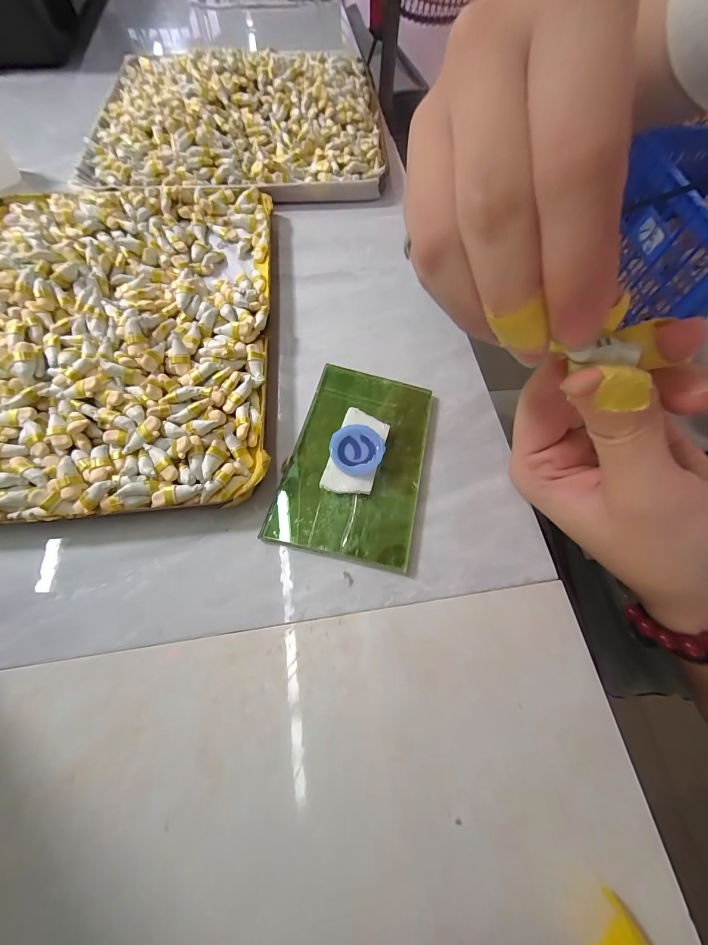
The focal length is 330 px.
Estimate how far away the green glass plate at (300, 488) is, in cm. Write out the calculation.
Edge pixels: (375, 375), (332, 557)
Real size ≈ 9.7 cm
Apparent size = √((375 - 332)² + (557 - 375)²) = 187 px
Depth = focal length × real size / apparent size = 330 × 9.7 / 187 = 17.1 cm
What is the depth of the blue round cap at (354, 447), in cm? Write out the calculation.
Edge pixels: (329, 449), (385, 449)
Real size ≈ 2.9 cm
Apparent size = 385 - 329 = 56 px
Depth = focal length × real size / apparent size = 330 × 2.9 / 56 = 17.1 cm
